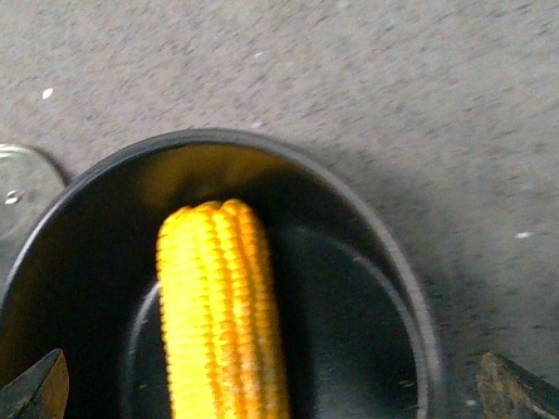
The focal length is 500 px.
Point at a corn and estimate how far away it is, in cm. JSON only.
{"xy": [215, 275], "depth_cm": 20.0}
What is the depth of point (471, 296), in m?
0.20
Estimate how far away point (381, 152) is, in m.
0.23
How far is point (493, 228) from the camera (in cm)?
20.1
